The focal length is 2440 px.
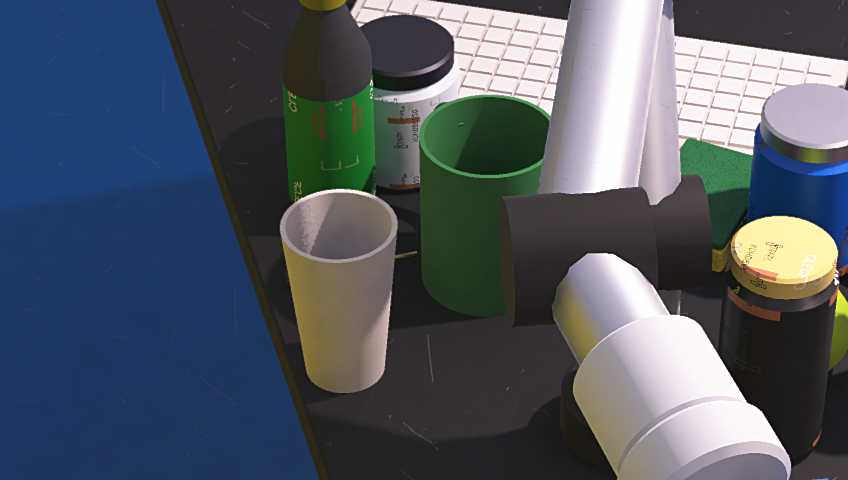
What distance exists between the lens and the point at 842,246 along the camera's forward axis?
5.003 feet

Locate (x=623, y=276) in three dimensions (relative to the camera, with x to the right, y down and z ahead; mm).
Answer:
(94, 17, 1145)

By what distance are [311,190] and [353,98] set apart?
76 millimetres

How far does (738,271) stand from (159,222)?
135.4cm

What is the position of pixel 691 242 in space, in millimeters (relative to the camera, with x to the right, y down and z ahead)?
(145, 1, 1323)

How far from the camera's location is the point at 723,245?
1540mm

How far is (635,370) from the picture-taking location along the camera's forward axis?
1.10 m

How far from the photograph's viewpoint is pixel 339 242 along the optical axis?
1465mm

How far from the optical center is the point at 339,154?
5.085ft

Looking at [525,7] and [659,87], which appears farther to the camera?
[525,7]

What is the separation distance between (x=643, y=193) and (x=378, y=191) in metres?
0.47

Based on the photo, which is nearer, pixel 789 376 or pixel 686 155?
pixel 789 376

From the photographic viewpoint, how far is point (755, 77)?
1691 millimetres

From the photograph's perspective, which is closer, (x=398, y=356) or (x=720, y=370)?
(x=720, y=370)

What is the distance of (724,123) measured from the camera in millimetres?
1650

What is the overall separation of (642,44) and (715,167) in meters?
0.36

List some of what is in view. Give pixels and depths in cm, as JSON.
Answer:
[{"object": "mug", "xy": [474, 199], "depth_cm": 146.7}, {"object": "cup", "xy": [341, 288], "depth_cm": 140.9}]

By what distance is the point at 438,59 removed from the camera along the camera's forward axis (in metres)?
1.58
